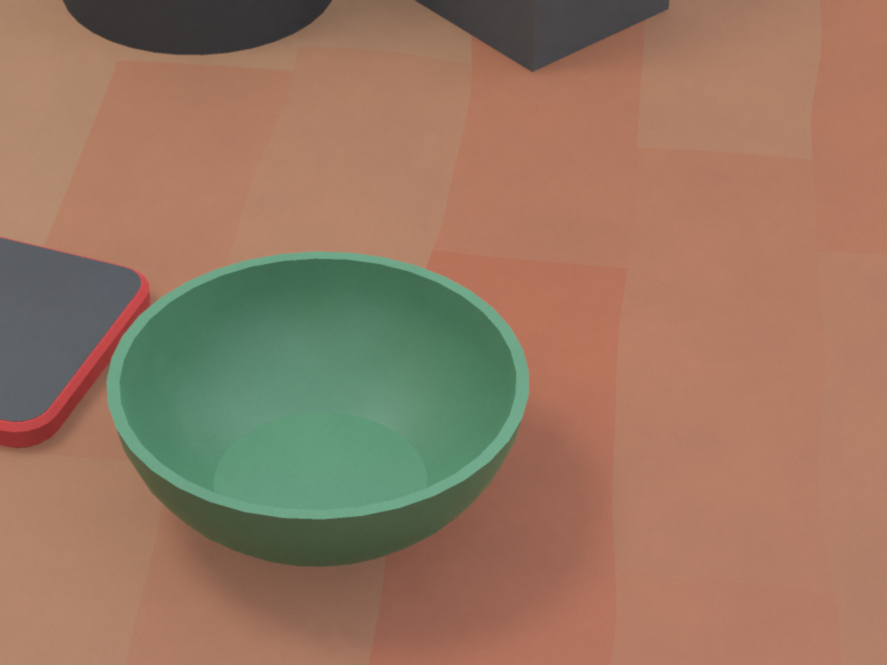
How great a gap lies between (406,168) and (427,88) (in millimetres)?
43

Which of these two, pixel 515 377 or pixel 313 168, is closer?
pixel 515 377

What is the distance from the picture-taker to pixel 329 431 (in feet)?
2.016

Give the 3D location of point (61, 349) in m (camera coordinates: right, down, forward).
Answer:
(-0.097, 0.004, 0.631)

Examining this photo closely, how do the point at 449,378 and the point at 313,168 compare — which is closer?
the point at 449,378

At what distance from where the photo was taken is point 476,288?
0.668 meters

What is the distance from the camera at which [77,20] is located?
77.2 cm

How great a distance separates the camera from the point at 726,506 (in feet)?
1.972

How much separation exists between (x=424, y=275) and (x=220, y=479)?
0.232ft

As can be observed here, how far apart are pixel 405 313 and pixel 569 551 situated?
75 mm

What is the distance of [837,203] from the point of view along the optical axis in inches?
27.66

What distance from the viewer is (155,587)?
576mm

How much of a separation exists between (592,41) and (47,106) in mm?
168

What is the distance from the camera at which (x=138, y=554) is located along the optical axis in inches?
23.01

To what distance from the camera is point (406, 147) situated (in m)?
0.721

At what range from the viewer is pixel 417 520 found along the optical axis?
552 millimetres

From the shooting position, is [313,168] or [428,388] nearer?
[428,388]

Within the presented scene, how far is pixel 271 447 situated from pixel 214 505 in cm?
6.5

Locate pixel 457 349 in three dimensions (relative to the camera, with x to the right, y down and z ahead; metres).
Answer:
(0.004, 0.004, 0.609)

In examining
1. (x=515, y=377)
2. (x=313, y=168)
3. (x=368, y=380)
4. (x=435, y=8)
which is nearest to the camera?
(x=515, y=377)

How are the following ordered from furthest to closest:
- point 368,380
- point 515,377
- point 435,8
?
point 435,8
point 368,380
point 515,377

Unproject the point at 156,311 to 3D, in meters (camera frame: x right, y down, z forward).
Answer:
(-0.069, -0.005, 0.598)

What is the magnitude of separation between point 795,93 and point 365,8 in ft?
0.455
